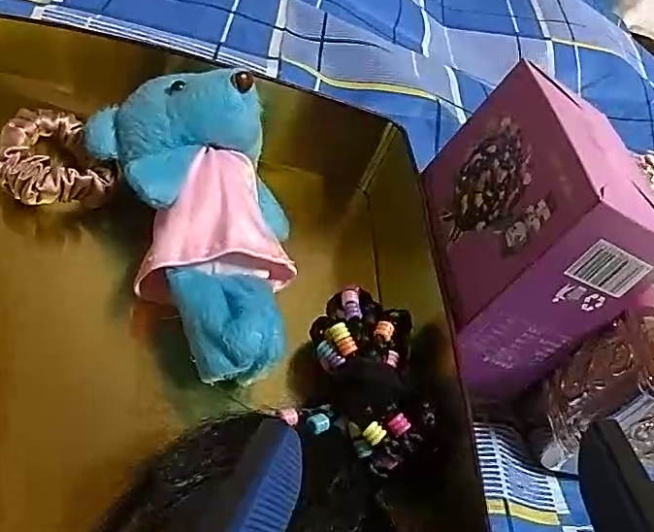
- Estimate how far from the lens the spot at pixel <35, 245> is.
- approx. 9.6 inches
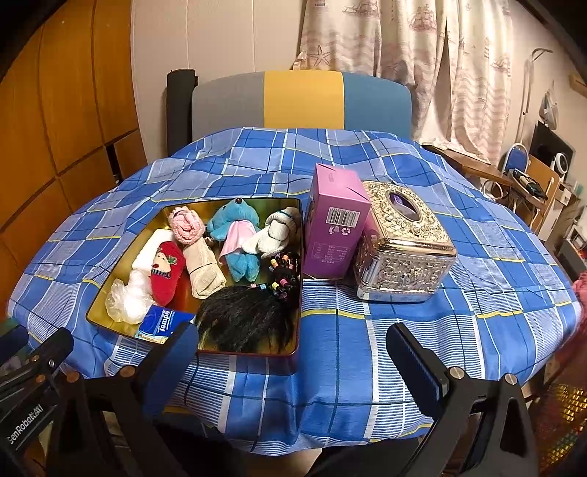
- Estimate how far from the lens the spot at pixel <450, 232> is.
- approx. 16.3 inches
